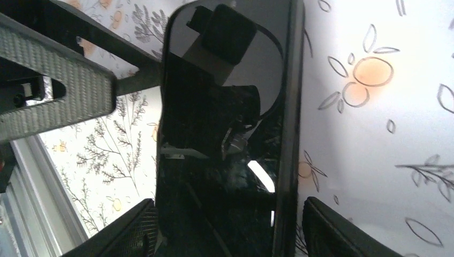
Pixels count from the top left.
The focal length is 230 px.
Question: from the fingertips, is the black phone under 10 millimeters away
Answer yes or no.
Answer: No

